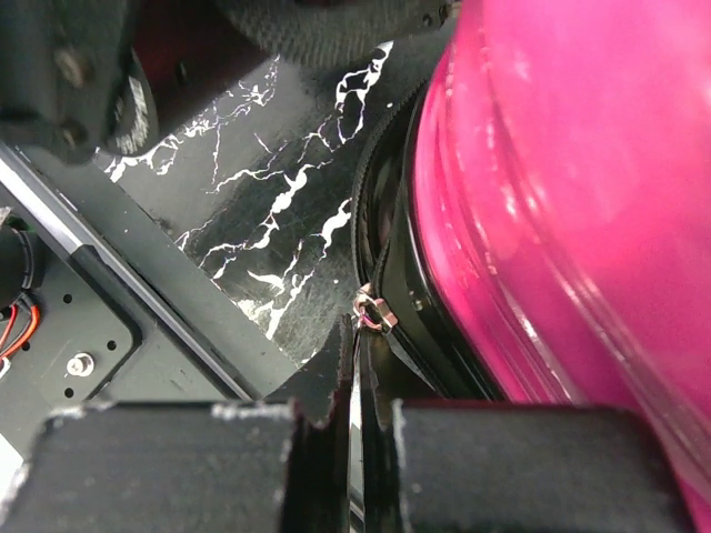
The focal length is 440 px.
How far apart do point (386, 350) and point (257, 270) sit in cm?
16.3

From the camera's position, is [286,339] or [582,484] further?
[286,339]

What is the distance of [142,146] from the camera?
9.5 centimetres

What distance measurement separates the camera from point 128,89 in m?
0.082

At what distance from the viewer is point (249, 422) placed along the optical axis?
33mm

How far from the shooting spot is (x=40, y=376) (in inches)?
10.33

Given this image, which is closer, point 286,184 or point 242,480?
point 242,480

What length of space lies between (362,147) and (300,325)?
11.0cm

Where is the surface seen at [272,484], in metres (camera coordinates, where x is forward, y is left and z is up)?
(0.031, 0.006, -0.015)

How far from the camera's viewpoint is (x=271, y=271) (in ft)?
0.844

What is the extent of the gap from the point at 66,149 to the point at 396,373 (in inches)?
3.67

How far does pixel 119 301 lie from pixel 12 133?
0.602 ft

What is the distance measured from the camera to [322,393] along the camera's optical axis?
8.3 cm

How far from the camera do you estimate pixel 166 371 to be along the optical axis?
0.859 ft

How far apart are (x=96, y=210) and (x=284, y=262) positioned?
0.454 feet

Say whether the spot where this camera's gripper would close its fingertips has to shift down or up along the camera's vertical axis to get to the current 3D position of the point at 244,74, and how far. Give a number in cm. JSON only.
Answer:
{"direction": "up", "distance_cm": 6.8}

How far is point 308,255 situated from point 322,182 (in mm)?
44

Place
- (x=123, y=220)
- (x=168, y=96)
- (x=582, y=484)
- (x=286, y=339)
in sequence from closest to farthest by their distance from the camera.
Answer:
(x=582, y=484) → (x=168, y=96) → (x=286, y=339) → (x=123, y=220)

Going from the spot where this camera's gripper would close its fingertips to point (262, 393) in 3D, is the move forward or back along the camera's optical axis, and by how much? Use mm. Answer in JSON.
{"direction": "forward", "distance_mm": 122}

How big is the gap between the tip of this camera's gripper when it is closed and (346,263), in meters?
0.107

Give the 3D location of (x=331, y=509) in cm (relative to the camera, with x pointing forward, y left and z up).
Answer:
(6.3, 0.4, -3.5)

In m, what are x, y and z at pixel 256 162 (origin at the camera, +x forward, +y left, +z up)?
(0.259, 0.062, 0.065)

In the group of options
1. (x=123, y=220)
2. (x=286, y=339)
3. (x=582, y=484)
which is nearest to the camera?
(x=582, y=484)

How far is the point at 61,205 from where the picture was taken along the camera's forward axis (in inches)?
11.10

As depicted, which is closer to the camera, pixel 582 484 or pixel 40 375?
pixel 582 484

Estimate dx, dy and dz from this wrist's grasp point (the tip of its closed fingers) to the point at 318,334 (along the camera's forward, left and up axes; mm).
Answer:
(105, 22, -18)

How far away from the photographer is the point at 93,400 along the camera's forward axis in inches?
10.45
